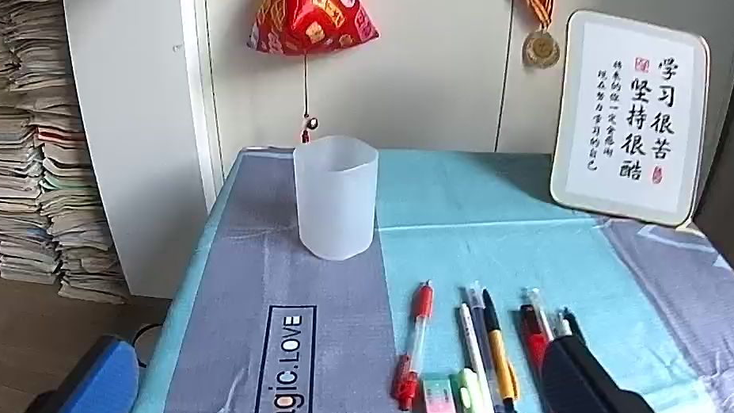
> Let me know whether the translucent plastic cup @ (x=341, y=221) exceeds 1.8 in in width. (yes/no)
Yes.
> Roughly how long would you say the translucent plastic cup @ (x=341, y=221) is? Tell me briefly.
Somewhere around 4.6 in.
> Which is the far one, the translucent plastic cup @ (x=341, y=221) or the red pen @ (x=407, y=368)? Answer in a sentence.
The translucent plastic cup is further.
